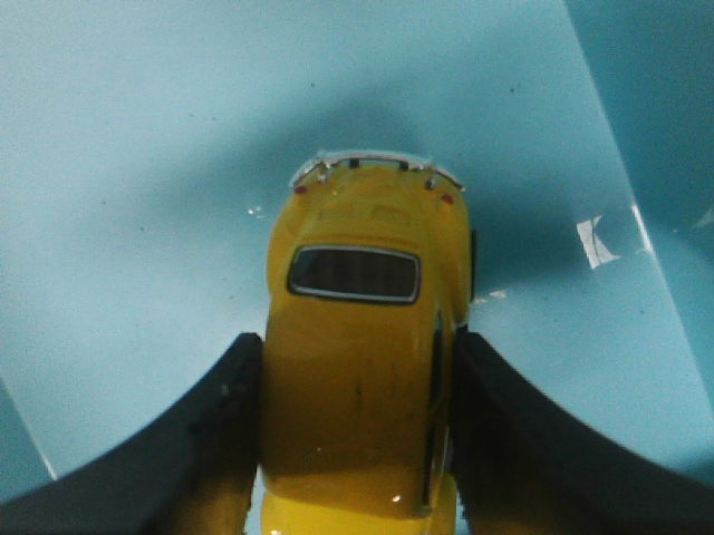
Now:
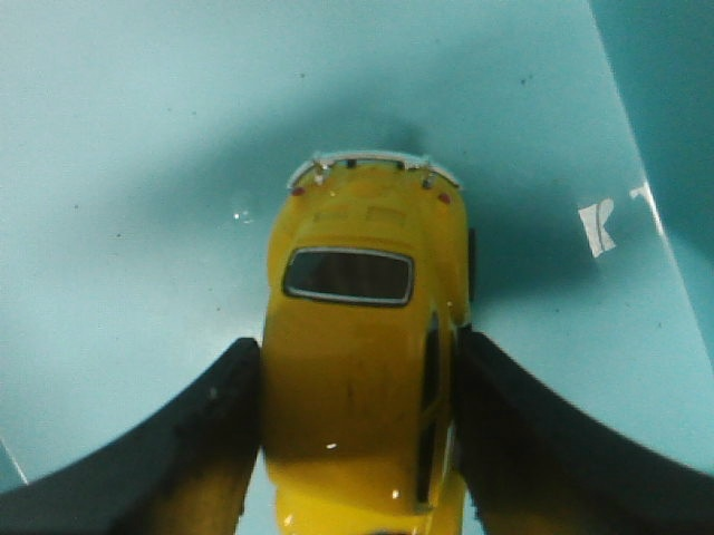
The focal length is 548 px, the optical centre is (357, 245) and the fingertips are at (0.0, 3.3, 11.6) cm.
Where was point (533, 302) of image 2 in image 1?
[528, 302]
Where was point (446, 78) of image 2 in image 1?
[443, 85]
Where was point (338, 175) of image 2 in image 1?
[341, 174]
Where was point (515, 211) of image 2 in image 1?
[512, 212]
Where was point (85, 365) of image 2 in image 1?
[103, 352]
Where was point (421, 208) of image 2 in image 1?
[425, 208]
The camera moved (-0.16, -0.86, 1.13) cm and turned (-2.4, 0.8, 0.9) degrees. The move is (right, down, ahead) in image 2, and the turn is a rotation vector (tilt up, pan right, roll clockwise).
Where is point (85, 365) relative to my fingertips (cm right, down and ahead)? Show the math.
In image 1: (103, 352)
Lens distortion: small
Corrected for the turn = (103, 352) rotated by (2.4, -0.8, -0.9) degrees = (97, 333)
Shift in y = 333 − 365 = -32 px
Pixels from centre = 333 − 245 = 88 px
Depth = (focal length × move down − pixels from centre × move ahead) / shift = (548 × (-0.86) − 88 × 1.13) / (-32) = (-471.28 − 99.44) / (-32) = -570.72 / (-32) = 17.8 cm
Right of the camera ≈ -8.7 cm
Down from the camera ≈ 3.8 cm
From the fingertips = (right, down, depth) − fingertips = (-8.7, 3.8, 17.8) − (0.0, 3.3, 11.6) = (-8.7, 0.5, 6.2) cm
Between the fingers? no
